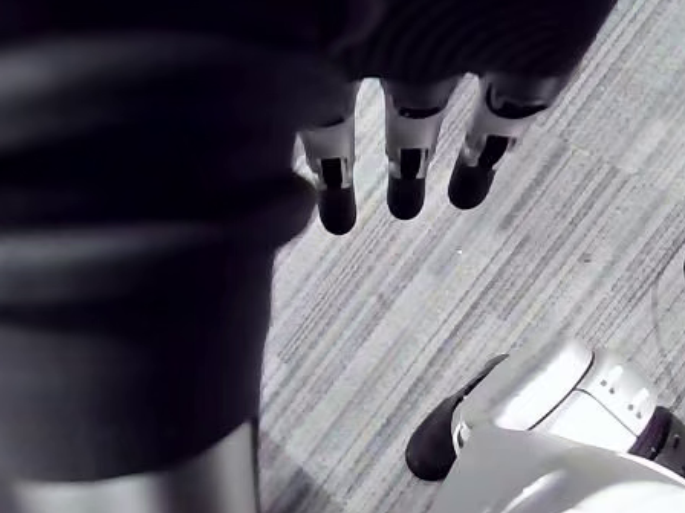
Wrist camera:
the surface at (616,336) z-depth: 56.2 cm
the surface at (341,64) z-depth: 6.7 cm
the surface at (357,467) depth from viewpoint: 58.8 cm
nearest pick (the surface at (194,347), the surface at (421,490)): the surface at (194,347)
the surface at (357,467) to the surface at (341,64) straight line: 60.5 cm
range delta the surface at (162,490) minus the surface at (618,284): -51.3 cm
